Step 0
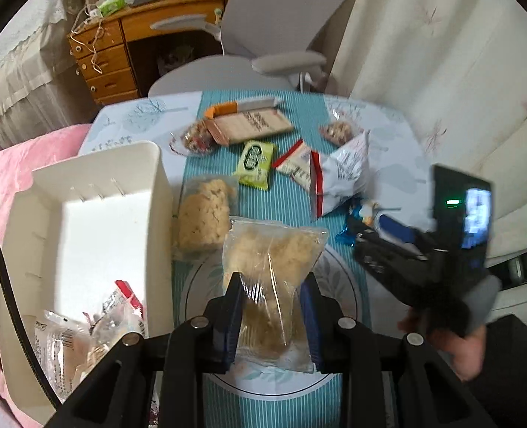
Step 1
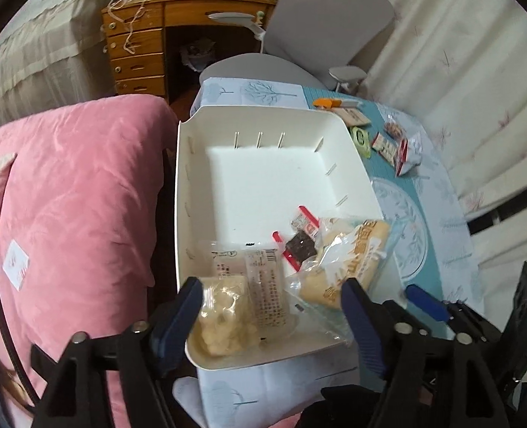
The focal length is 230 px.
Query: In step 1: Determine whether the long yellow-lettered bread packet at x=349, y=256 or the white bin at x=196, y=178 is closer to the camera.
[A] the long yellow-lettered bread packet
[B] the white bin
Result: A
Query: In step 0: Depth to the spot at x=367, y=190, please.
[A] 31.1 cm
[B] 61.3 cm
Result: A
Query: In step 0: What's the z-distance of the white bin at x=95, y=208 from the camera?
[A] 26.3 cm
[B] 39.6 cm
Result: A
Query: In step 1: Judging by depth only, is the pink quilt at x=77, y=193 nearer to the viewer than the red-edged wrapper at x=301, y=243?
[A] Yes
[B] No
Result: B
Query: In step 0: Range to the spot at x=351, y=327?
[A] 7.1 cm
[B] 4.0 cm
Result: A
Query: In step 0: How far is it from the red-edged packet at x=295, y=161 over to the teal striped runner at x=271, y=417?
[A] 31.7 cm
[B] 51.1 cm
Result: A
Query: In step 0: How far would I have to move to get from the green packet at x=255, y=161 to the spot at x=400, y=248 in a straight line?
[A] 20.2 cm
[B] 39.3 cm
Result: A
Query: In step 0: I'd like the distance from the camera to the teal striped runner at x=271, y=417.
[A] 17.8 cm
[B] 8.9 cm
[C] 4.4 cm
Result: A
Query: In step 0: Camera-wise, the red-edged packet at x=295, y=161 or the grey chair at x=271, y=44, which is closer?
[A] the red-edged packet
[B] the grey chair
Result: A
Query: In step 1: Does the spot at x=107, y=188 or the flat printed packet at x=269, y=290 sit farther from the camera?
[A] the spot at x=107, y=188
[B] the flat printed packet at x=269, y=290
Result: A
